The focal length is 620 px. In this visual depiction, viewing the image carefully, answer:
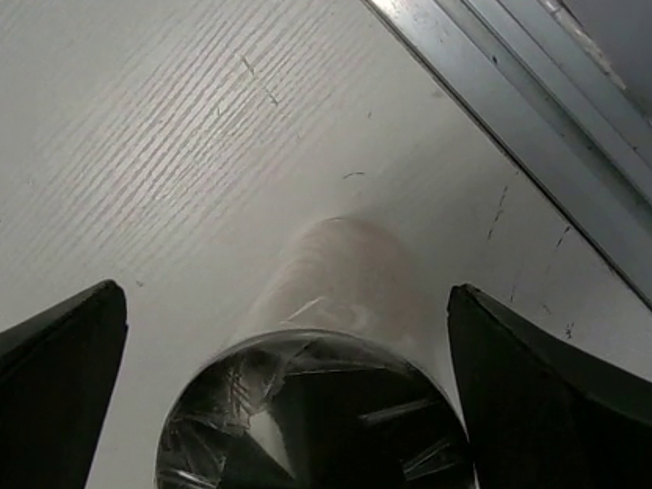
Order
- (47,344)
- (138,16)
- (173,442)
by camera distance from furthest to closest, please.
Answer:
(138,16) → (173,442) → (47,344)

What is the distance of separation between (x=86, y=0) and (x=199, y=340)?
0.16 m

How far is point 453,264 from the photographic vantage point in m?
0.27

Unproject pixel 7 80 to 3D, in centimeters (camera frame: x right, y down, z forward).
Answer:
(-14.4, -7.4, 27.1)

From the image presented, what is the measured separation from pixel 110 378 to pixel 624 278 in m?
0.23

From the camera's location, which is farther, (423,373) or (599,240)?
(599,240)

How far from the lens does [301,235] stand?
0.27m

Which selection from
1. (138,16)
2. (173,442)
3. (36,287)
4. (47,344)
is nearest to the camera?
(47,344)

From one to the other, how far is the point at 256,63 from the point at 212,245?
8.3 cm

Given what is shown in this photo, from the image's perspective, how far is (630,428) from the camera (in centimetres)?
6.8

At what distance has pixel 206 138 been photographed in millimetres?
270

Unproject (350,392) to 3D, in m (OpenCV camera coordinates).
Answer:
(0.005, 0.029, 0.121)

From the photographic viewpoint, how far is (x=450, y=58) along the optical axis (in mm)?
265

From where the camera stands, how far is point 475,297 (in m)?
0.13

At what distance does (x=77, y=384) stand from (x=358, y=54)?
18.7cm

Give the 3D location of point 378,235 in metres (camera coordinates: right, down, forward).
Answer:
(0.023, -0.004, 0.270)

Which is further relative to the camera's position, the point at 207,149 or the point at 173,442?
the point at 207,149

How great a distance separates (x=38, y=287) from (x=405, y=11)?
0.21 m

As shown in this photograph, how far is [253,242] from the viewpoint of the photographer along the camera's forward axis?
27.8 centimetres

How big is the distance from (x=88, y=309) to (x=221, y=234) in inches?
6.14

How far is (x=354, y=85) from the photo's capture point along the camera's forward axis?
0.853 ft

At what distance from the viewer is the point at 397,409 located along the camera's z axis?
0.12 m

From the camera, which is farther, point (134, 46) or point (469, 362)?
point (134, 46)
